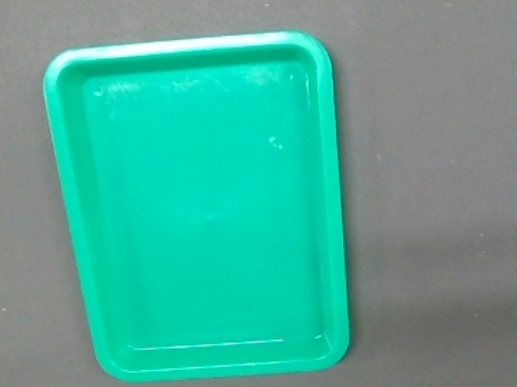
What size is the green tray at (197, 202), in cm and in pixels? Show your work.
Actual size ~ 33.2 cm
Edge pixels: (185, 40), (212, 378)
Apparent size = sqrt((212 - 185)**2 + (378 - 40)**2) = 339 px
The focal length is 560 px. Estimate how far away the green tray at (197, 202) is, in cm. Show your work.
Depth = focal length * actual size / apparent size = 560 * 33.2 / 339 = 54.8 cm
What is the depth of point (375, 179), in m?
0.55
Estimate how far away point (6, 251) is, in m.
0.57
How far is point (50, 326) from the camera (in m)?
0.60
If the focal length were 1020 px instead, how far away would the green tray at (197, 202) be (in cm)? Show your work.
Depth = focal length * actual size / apparent size = 1020 * 33.2 / 339 = 99.9 cm
